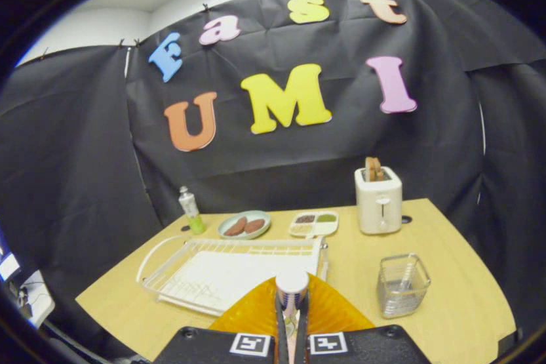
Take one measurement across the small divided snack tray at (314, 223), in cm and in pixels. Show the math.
True span: about 15.9 cm
Opposite edges: (290, 226), (338, 222)
Apparent span = sqrt((338 - 290)^2 + (226 - 222)^2) = 48 px
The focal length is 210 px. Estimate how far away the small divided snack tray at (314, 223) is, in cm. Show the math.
Depth = focal length * true span / apparent span = 210 * 15.9 / 48 = 69.6 cm
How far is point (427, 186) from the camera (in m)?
0.830
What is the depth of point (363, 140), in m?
0.810
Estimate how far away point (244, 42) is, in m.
0.710
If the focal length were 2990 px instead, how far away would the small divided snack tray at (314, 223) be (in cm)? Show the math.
Depth = focal length * true span / apparent span = 2990 * 15.9 / 48 = 990.4 cm
